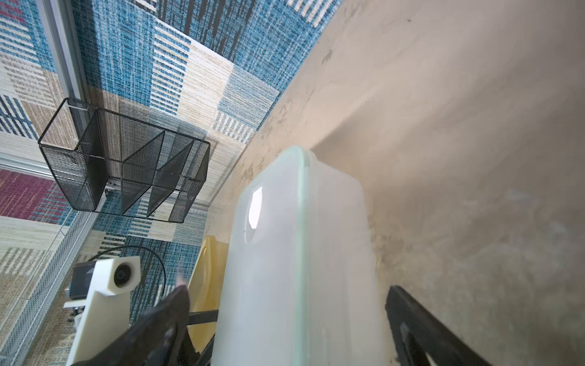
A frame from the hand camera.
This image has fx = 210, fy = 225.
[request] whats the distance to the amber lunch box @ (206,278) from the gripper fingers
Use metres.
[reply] 0.249 metres.
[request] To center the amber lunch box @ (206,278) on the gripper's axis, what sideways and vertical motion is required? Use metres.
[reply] Left by 0.122 metres, down by 0.162 metres.
